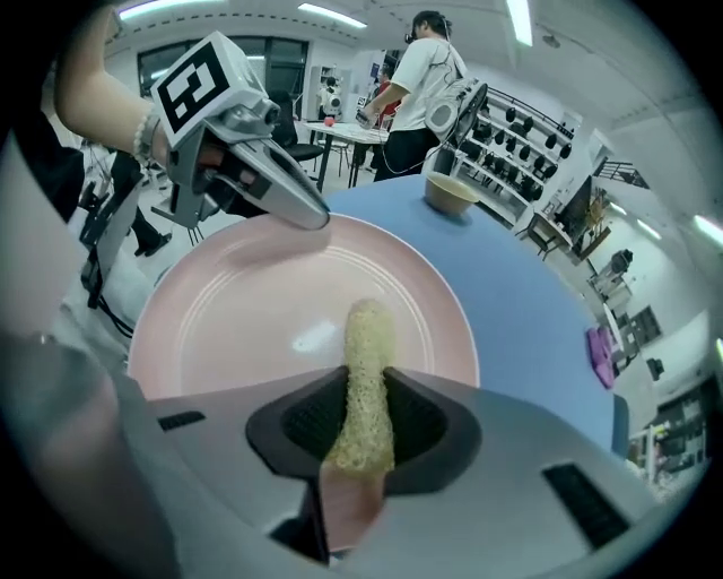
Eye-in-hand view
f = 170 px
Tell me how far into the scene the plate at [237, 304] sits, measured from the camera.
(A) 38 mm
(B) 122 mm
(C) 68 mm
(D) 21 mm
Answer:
B
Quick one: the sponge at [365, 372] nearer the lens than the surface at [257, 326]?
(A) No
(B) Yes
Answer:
B
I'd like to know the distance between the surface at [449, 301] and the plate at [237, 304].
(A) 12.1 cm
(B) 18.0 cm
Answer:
B
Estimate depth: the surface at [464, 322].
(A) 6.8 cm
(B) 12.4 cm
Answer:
B
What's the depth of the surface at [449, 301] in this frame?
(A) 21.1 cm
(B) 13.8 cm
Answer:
B
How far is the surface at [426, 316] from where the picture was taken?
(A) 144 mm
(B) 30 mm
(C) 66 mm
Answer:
A
